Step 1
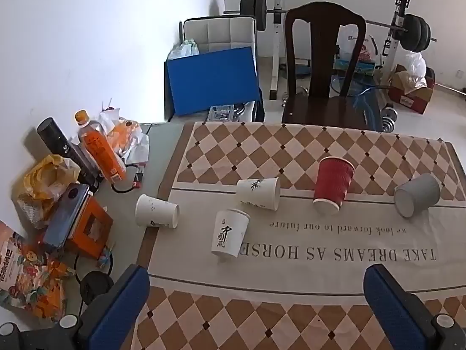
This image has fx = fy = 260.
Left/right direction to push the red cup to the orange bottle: left.
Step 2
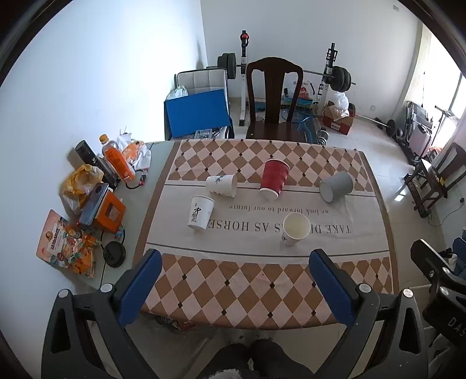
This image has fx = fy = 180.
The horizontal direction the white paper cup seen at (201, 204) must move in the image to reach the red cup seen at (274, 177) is right.
